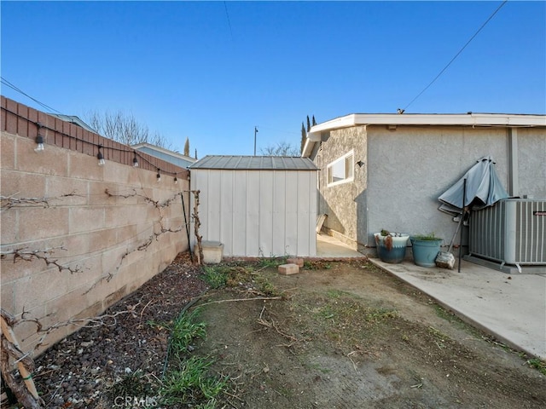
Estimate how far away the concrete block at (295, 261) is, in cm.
533.6
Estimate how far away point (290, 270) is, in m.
4.836
